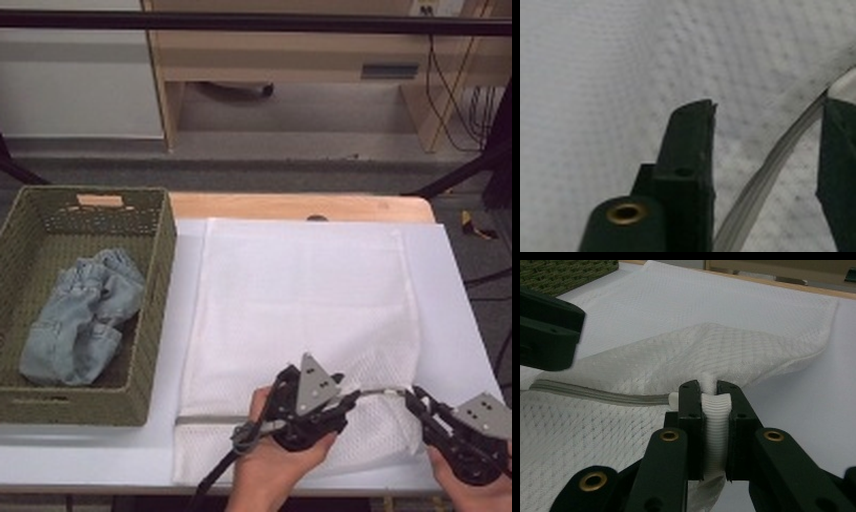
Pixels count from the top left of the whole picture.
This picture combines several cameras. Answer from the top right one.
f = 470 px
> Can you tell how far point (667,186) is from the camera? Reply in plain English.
Roughly 7.4 cm from the viewpoint.
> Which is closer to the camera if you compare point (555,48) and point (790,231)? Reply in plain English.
The closer one is point (790,231).
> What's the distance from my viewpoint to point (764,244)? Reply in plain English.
Point (764,244) sits about 18.0 cm away.
